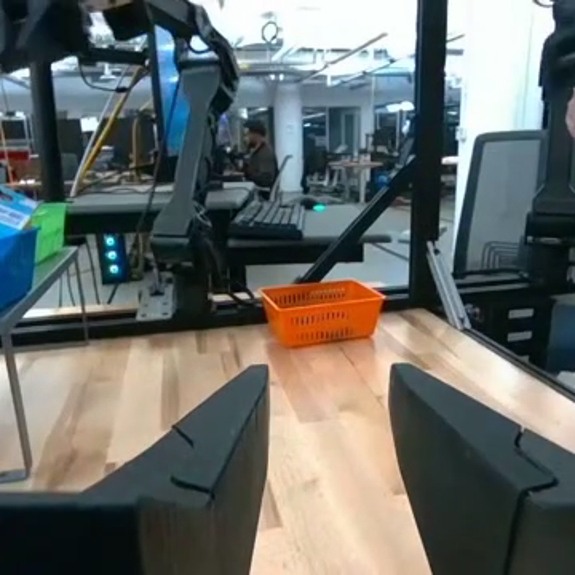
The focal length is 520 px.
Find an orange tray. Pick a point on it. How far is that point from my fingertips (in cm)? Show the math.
Where the fingertips would meet: pixel (334, 383), depth ≈ 11.0 cm
Orange tray: pixel (321, 312), depth ≈ 66.5 cm
Ahead = object depth - fingertip depth = 66.5 - 11.0 = 55.5 cm
Right of the fingertips ≈ 3.6 cm
Down from the fingertips ≈ 0.6 cm
Straight-line distance = √(ahead² + right² + down²) = √(55.5² + 3.6² + 0.6²) = 55.6 cm
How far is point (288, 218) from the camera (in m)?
1.19
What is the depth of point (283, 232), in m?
1.09
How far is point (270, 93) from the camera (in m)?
3.83
